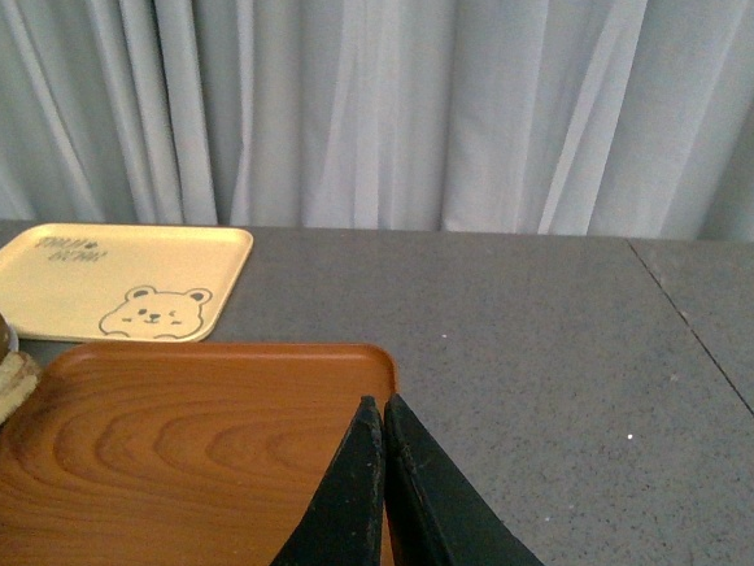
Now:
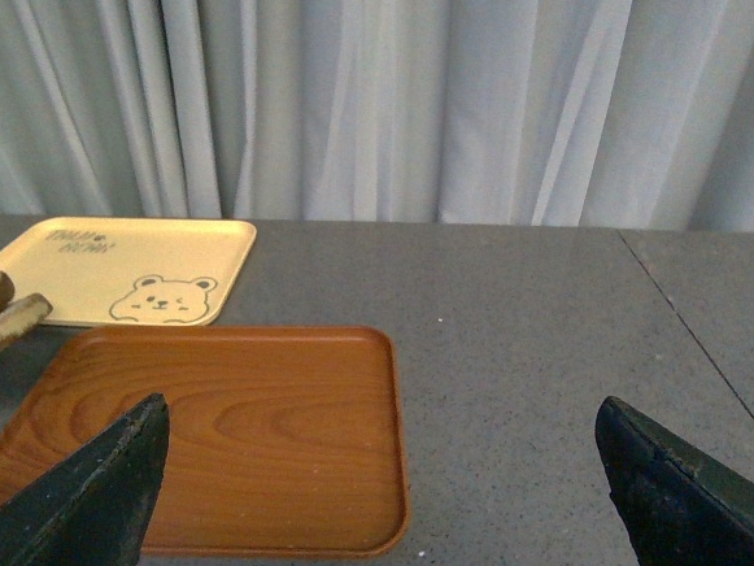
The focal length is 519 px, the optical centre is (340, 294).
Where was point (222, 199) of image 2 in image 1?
[218, 203]
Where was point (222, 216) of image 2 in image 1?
[218, 221]
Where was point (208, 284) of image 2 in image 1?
[202, 296]
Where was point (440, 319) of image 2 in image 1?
[444, 335]
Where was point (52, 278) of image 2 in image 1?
[41, 289]
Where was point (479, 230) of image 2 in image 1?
[484, 238]
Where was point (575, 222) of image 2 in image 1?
[583, 231]
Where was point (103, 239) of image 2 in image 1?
[94, 247]
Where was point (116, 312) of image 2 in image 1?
[105, 326]
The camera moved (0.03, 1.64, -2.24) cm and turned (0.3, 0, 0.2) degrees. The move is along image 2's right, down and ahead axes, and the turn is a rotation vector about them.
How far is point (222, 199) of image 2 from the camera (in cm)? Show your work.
Same point in image 1: (218, 203)
Lens distortion: small
Without the rotation = (218, 203) rotated by (-0.3, 0, -0.2) degrees = (218, 206)
Parallax in y = 206 - 199 = 7 px, too small to triangulate
Estimated depth ~ 73.0 cm
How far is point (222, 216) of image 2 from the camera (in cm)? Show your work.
Same point in image 1: (218, 221)
Lens distortion: small
Without the rotation = (218, 221) rotated by (-0.3, 0, -0.2) degrees = (218, 224)
Parallax in y = 224 - 216 = 8 px, too small to triangulate
Estimated depth ~ 74.3 cm
